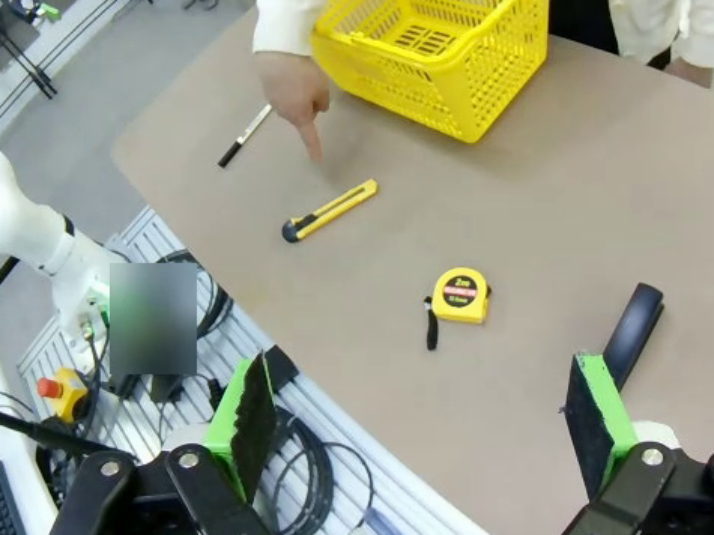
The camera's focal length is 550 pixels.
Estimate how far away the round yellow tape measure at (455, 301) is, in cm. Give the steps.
True size: about 7.4 cm
Endpoints: (429, 316), (487, 284)
Size in the image = sqrt((487 - 429)^2 + (316 - 284)^2) = 66 px
Distance = focal length * true size / size in the image = 550 * 7.4 / 66 = 61.7 cm
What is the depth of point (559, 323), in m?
0.55
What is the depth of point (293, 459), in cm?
69.6
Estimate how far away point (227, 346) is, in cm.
83.9
